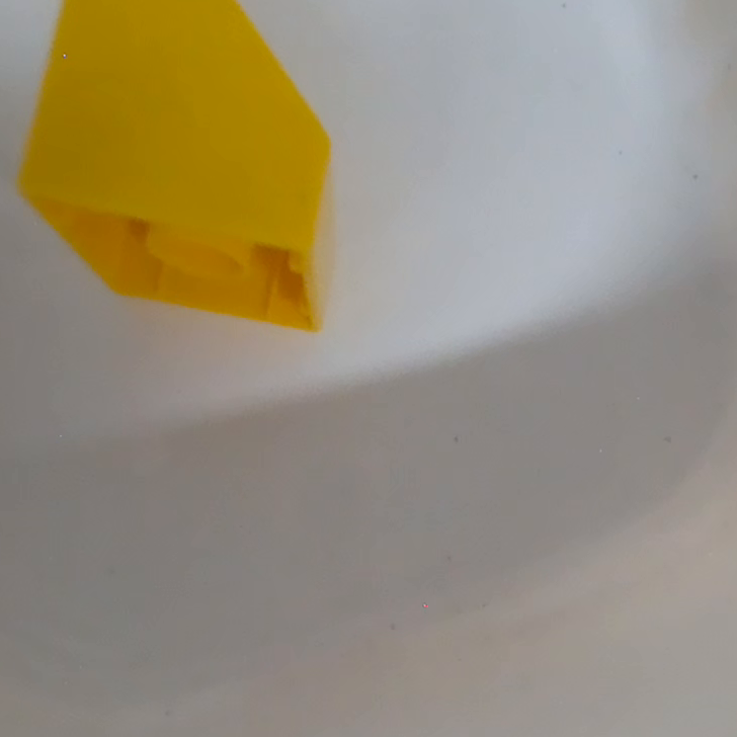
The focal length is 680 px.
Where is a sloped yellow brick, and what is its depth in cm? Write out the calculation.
Location: (180, 127)
Endpoints: (39, 93), (330, 152)
Size in pixels = sqrt((330 - 39)^2 + (152 - 93)^2) = 297 px
Real size ≈ 3.1 cm
Distance from the camera = focal length * real size / size in pixels = 680 * 3.1 / 297 = 7.1 cm
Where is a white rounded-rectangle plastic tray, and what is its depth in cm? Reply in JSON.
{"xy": [514, 588], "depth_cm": 10.3}
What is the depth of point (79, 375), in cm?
9.8
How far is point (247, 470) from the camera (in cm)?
10.0
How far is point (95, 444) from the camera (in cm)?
9.8
